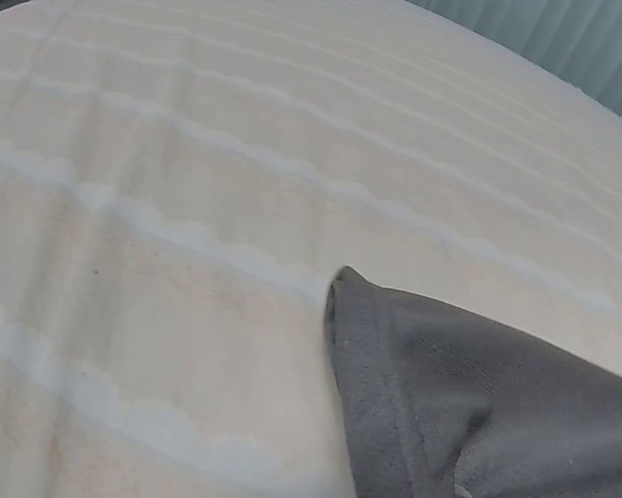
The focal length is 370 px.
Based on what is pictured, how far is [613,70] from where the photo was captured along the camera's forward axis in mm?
1056

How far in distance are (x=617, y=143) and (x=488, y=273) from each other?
0.65 meters

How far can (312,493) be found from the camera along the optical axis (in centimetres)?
9.8

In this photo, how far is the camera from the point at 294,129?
0.25 meters

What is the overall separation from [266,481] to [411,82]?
15.72 inches

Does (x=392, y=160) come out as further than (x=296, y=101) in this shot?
No

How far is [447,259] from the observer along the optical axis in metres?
0.19

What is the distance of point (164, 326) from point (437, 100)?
34.6 cm

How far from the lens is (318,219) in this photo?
7.44 inches

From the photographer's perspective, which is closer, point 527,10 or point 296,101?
point 296,101

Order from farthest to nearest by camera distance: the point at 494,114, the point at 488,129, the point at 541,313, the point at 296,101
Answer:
the point at 494,114 → the point at 488,129 → the point at 296,101 → the point at 541,313

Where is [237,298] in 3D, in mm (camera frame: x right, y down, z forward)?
(-29, 19, 147)

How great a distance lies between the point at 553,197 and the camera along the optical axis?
273mm

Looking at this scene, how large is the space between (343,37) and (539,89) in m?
0.45

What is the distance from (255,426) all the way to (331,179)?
5.72 inches

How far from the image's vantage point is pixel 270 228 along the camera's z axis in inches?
7.03

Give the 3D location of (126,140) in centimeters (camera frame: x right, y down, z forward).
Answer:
(-10.4, -6.1, 20.3)

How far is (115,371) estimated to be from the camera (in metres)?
0.12

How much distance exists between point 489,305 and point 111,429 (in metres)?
0.17

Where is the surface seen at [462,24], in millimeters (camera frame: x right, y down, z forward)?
(531, -902, 1252)

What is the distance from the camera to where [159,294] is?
0.468ft

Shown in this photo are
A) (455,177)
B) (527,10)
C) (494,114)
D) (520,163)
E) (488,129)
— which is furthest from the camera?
(527,10)

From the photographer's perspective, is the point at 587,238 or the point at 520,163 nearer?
the point at 587,238
